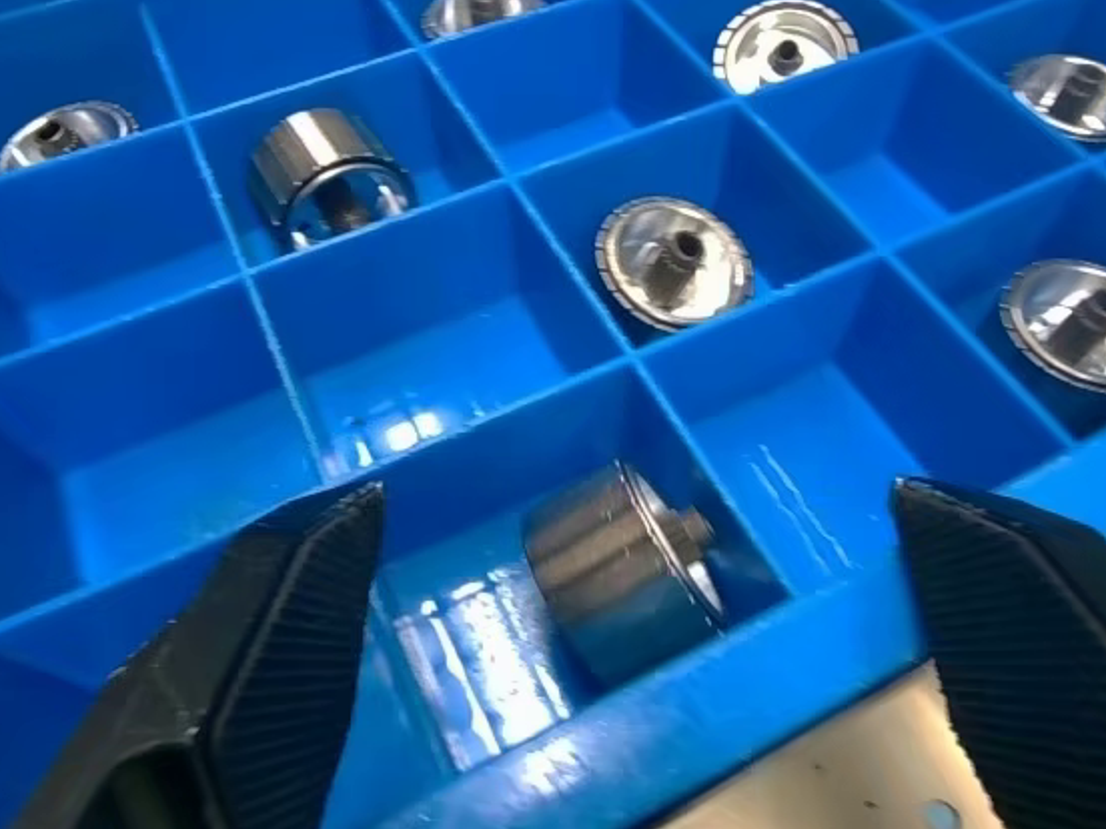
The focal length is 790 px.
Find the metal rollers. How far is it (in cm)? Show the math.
Pixel: (618, 567)
Edge pixels: (547, 612), (710, 526)
Span in the image = √((710 − 547)² + (612 − 526)²) = 184 px
Actual span ≈ 3.0 cm
Distance from the camera = focal length × actual span / span in the image = 790 × 3.0 / 184 = 12.9 cm
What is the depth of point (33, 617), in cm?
10.3
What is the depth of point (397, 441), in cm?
16.5
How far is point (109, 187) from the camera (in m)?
0.17
